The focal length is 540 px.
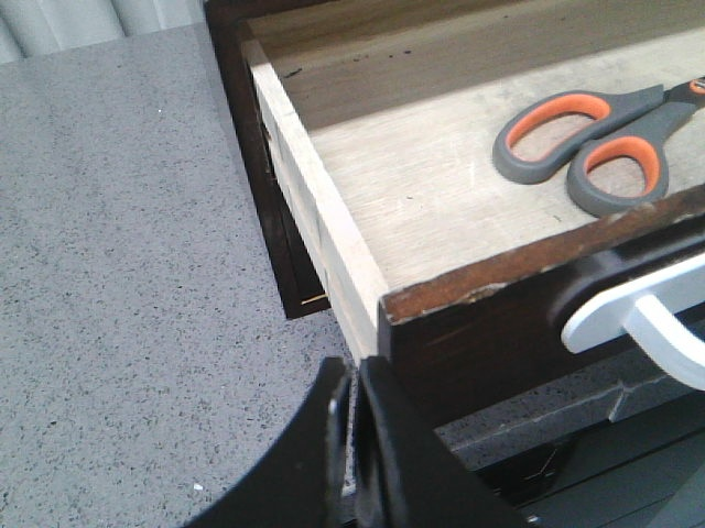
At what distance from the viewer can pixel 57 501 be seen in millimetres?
290

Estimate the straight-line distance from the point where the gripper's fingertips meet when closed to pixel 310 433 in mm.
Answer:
36

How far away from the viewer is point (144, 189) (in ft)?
1.538

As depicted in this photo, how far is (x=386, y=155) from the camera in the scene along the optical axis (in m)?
0.278

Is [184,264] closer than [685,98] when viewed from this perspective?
No

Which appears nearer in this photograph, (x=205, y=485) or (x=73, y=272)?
(x=205, y=485)

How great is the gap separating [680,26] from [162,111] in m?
0.452

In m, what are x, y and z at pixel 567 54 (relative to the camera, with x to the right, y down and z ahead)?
(0.132, -0.115, 0.336)

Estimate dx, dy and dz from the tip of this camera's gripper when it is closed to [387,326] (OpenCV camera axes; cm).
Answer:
(0.9, -1.2, 1.8)

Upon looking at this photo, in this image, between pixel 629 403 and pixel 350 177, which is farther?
pixel 629 403

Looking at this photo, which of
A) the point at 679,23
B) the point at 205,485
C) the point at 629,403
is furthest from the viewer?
the point at 679,23

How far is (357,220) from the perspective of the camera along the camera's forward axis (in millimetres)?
250

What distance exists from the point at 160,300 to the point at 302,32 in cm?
20.5

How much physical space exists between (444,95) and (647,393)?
0.208m

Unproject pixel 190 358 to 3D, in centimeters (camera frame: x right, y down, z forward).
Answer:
(-10.4, 7.4, 34.6)

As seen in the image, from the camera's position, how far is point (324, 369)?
0.344 ft

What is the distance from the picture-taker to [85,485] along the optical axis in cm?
29.5

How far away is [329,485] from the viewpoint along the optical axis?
0.229ft

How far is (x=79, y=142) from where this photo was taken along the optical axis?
527 mm

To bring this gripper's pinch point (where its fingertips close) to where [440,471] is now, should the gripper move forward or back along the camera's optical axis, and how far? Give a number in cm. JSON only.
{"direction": "back", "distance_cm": 4.3}

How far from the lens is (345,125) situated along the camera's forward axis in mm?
292

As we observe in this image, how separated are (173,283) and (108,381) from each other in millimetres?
80

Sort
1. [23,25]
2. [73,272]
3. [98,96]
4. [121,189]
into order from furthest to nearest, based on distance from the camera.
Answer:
[23,25] > [98,96] > [121,189] > [73,272]

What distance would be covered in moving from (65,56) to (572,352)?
684 mm

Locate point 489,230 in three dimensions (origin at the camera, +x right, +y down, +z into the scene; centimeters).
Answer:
(6.1, -0.5, 24.4)

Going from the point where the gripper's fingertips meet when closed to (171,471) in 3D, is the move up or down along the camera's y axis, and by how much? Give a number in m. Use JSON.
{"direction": "down", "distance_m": 0.091}

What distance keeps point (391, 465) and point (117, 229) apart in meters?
0.413
